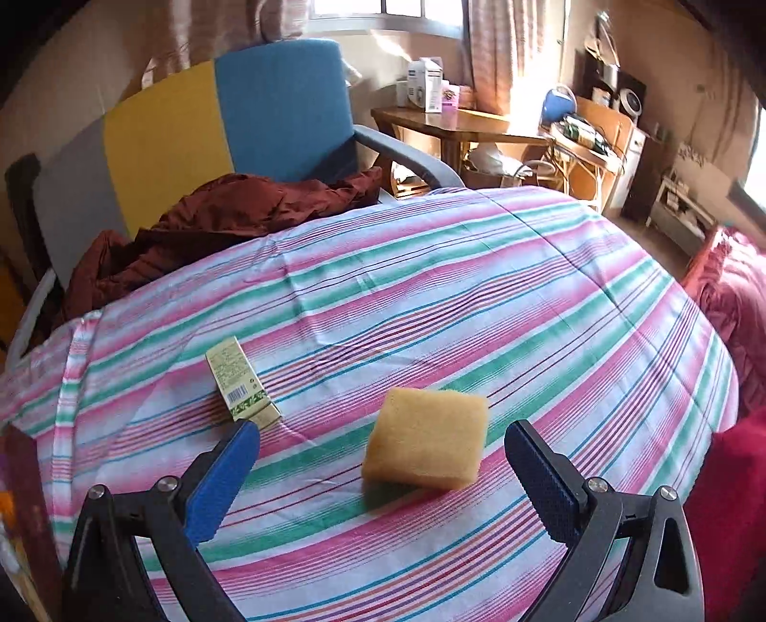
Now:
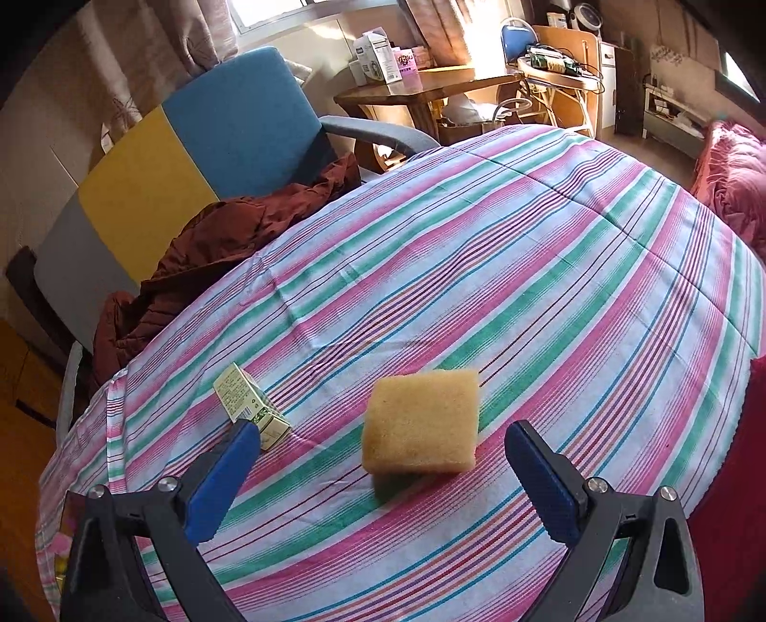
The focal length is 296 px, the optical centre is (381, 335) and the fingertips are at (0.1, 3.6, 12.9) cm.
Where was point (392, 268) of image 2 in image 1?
[409, 288]
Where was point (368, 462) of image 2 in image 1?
[370, 465]
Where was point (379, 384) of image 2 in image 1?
[392, 392]
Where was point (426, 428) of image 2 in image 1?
[435, 440]
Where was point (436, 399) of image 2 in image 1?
[448, 416]
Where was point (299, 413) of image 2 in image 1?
[293, 404]
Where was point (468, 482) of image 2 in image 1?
[457, 499]
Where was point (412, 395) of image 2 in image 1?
[424, 408]
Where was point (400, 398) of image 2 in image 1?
[413, 408]
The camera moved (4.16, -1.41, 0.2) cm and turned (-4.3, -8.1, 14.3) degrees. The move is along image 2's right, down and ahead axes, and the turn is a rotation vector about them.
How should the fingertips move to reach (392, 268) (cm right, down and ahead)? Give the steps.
Same point in image 1: (409, 288)
Lens distortion: small
Without the rotation = (409, 288) rotated by (4.3, 8.1, -14.3) degrees = (437, 253)
Shift in x = 437 - 392 = 45 px
Pixels from centre = 437 - 381 = 56 px
Depth = (focal length · move right - pixels from centre · move ahead) / shift = (296 · 4.16 - 56 · 0.2) / 45 = (1231.36 - 11.2) / 45 = 1220.16 / 45 = 27.1 cm
Right of the camera = (x - centre x) · depth / focal length = (392 - 381) · 27.1 / 296 = 1.0 cm
Down from the camera = (y - centre y) · depth / focal length = (268 - 335) · 27.1 / 296 = -6.1 cm
Offset = (right, down, depth) - fingertips = (1.0, -6.1, 27.1) - (0.1, 3.6, 12.9) = (0.9, -9.7, 14.2) cm
Between the fingers? no
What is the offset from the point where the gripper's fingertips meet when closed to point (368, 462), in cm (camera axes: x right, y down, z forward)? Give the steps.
Same point in image 1: (370, 465)
Lens distortion: small
Without the rotation = (370, 465) rotated by (4.3, 8.1, -14.3) degrees = (441, 434)
Shift in x = 441 - 368 = 73 px
Pixels from centre = 441 - 381 = 60 px
Depth = (focal length · move right - pixels from centre · move ahead) / shift = (296 · 4.16 - 60 · 0.2) / 73 = (1231.36 - 12) / 73 = 1219.36 / 73 = 16.7 cm
Right of the camera ≈ -0.8 cm
Down from the camera ≈ 7.7 cm
Offset = (right, down, depth) - fingertips = (-0.8, 7.7, 16.7) - (0.1, 3.6, 12.9) = (-0.9, 4.1, 3.8) cm
Between the fingers? no
